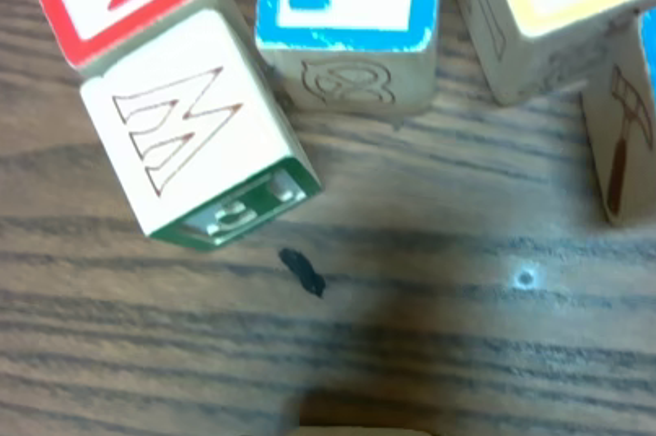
After a quarter turn counterclockwise, is the cream-faced block at (205,152) below or above the cream picture cube at (345,36)?
Answer:
Below.
If a loop walks image rows from top to bottom, which of the cream-faced block at (205,152) or the cream picture cube at (345,36) does it hit last?
Answer:
The cream-faced block.
If the robot grabbed the cream-faced block at (205,152) when it meant to grab the cream picture cube at (345,36), did it err to the right or left?
Answer:
Left.
